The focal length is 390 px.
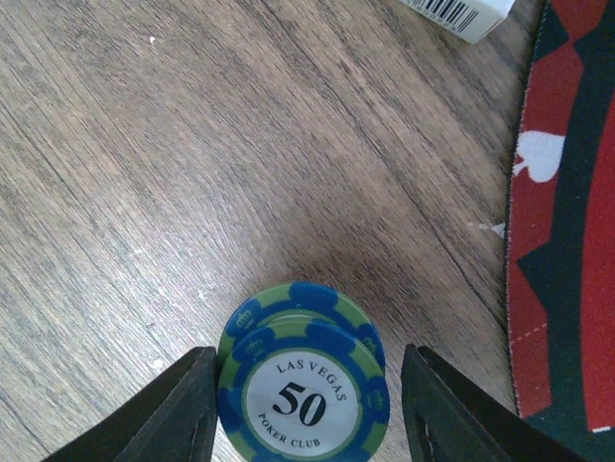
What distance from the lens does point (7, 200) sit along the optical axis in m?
0.112

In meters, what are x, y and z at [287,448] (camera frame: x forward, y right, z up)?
(0.085, -0.005, -0.048)

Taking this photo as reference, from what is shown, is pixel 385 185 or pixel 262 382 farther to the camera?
pixel 385 185

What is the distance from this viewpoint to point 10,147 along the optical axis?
11.0 centimetres

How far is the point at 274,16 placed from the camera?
0.340ft

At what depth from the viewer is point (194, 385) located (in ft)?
0.250

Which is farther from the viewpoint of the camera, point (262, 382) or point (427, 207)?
point (427, 207)

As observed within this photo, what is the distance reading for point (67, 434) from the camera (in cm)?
12.1

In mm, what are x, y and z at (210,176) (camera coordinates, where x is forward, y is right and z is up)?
(110, -27, 15)

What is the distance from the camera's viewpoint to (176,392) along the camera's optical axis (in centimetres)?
6.8

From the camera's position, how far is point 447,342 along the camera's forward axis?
114 mm

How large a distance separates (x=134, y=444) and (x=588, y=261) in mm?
118

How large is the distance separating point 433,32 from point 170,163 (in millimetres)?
81

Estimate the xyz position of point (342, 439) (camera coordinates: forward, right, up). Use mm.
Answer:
(85, 8, -46)

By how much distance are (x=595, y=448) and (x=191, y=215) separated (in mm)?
136

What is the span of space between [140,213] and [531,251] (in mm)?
111

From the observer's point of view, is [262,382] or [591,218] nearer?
[262,382]

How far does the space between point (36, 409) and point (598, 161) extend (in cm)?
18.1

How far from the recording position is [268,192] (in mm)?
110

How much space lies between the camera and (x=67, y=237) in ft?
0.370

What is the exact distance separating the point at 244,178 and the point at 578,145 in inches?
3.60
